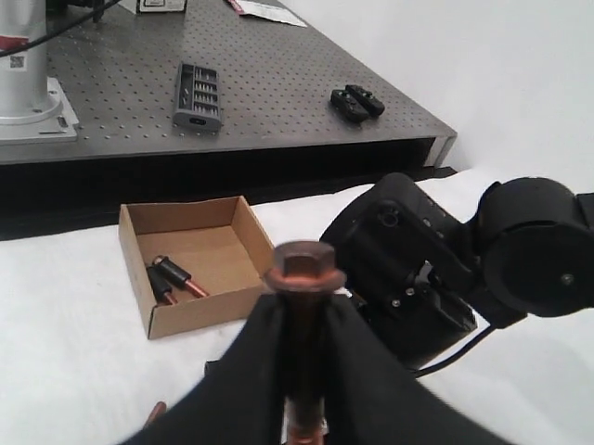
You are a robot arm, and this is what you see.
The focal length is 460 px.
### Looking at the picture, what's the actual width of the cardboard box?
0.157 metres

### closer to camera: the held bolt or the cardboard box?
the held bolt

